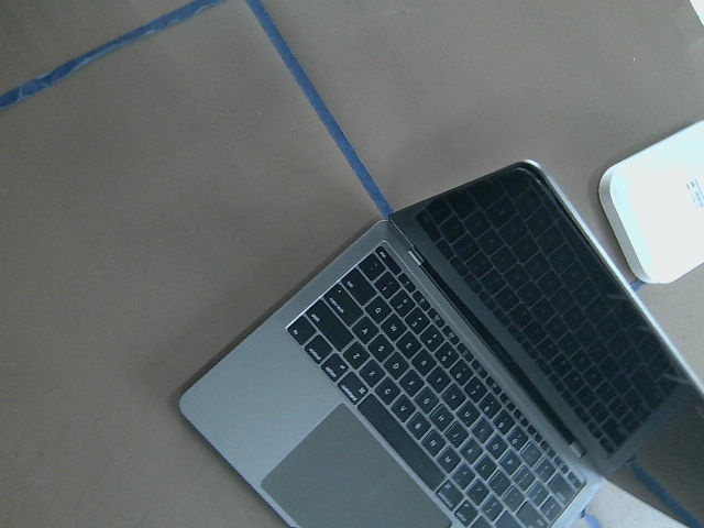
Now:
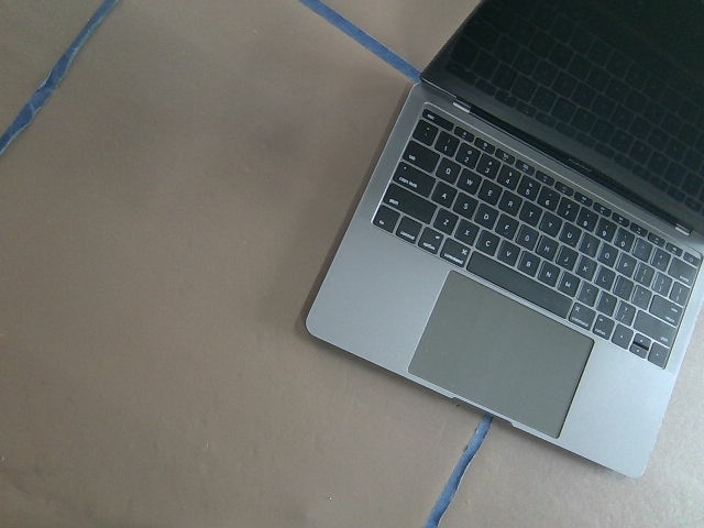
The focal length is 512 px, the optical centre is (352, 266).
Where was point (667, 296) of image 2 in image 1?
[538, 506]
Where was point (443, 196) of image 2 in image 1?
[364, 331]
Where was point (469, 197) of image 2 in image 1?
[387, 341]
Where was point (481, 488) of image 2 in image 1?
out of view
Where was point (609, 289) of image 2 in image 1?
[486, 479]
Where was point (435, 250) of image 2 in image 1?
[335, 377]
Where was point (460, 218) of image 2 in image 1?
[371, 357]
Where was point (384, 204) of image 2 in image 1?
[305, 315]
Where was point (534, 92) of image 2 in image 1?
[484, 273]
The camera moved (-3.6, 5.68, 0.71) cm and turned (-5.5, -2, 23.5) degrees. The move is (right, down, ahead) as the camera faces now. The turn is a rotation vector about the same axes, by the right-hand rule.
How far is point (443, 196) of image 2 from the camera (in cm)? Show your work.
Match in image 1: (364, 331)
Lens distortion: small
Without the rotation = (364, 331) rotated by (5.5, 2, -23.5) degrees = (396, 269)
Parallax in y = 269 - 196 = 73 px
Pixels from centre = 269 - 266 = 3 px
Depth = (focal length * move down - pixels from centre * move ahead) / parallax = (512 * 5.68 - 3 * 0.71) / 73 = (2908.16 - 2.13) / 73 = 2906.03 / 73 = 39.8 cm
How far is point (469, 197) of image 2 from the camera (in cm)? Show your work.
Match in image 1: (387, 341)
Lens distortion: small
Without the rotation = (387, 341) rotated by (5.5, 2, -23.5) degrees = (421, 269)
Parallax in y = 269 - 197 = 72 px
Pixels from centre = 269 - 266 = 3 px
Depth = (focal length * move down - pixels from centre * move ahead) / parallax = (512 * 5.68 - 3 * 0.71) / 72 = (2908.16 - 2.13) / 72 = 2906.03 / 72 = 40.4 cm
